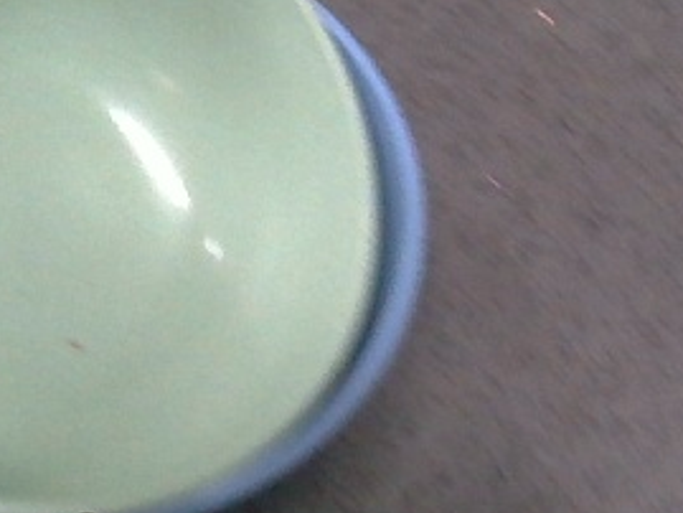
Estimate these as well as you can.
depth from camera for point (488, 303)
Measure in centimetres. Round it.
27
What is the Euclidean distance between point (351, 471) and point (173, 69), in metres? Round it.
0.11
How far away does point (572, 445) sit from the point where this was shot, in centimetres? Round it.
26
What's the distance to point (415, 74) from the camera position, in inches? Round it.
12
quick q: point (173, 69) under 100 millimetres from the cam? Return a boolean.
False
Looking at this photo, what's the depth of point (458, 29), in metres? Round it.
0.32
